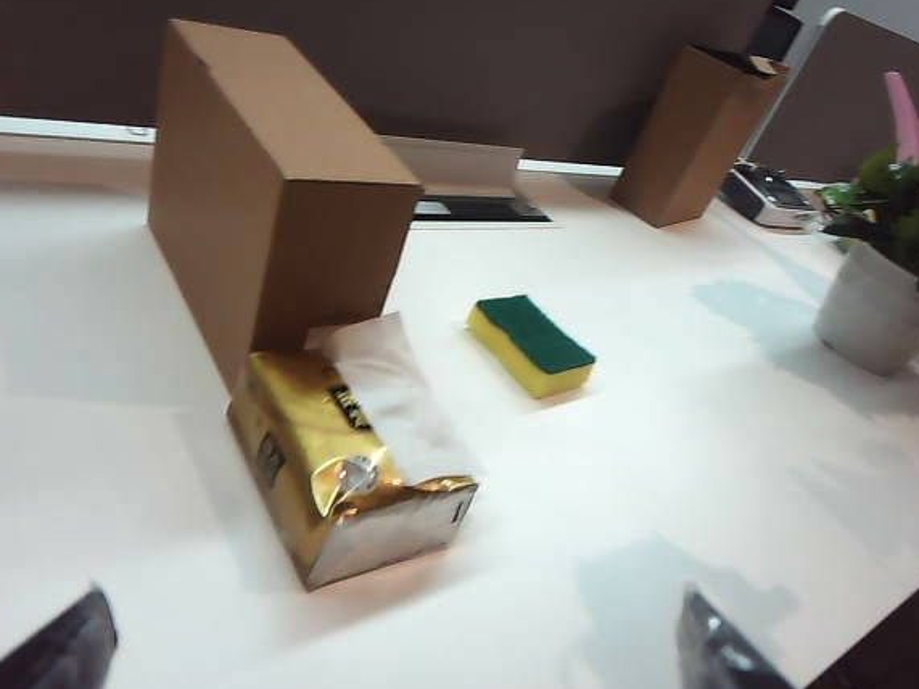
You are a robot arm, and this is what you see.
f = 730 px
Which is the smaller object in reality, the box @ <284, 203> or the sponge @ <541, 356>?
sponge
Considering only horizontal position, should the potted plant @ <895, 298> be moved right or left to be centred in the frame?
left
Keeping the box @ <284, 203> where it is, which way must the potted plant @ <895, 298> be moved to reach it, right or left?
left
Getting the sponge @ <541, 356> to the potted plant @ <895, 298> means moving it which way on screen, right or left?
right
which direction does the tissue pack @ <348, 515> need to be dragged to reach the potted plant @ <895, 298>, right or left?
right
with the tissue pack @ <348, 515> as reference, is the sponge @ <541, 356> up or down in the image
up
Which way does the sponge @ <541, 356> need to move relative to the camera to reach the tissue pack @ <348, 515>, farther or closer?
closer
